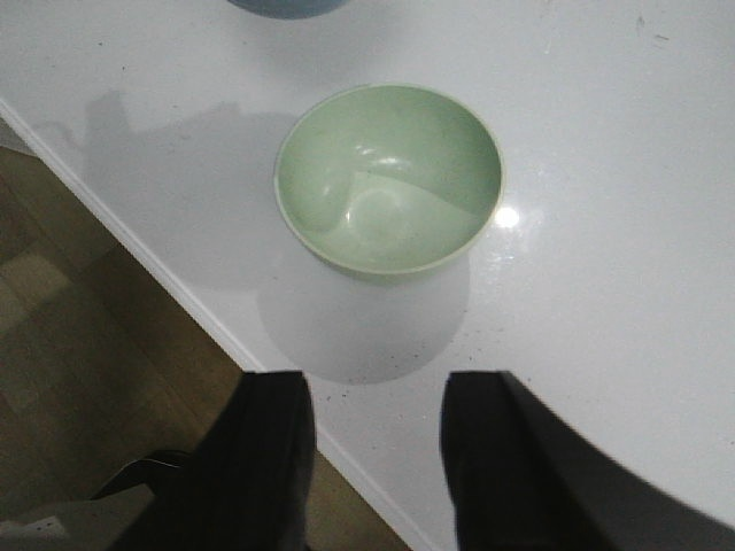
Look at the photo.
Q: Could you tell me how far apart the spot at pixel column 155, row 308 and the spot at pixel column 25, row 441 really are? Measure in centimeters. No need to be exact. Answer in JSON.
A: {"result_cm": 35}
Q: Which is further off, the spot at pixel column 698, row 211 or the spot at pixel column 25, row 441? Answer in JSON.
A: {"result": "spot at pixel column 25, row 441"}
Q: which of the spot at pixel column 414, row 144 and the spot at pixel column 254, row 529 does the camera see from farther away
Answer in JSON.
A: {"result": "spot at pixel column 414, row 144"}
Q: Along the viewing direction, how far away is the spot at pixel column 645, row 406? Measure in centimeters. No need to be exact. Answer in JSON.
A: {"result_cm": 33}
